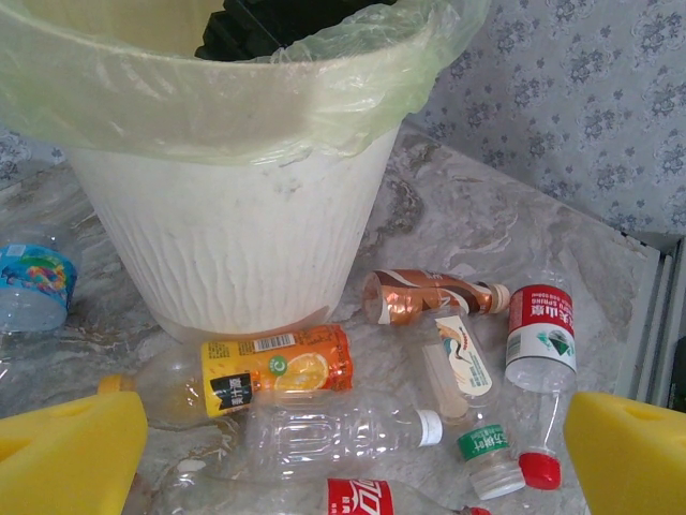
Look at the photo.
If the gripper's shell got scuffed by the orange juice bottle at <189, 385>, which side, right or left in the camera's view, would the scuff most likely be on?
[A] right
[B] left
[B] left
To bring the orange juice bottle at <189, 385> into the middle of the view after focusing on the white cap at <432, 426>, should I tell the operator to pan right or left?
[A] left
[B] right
[A] left
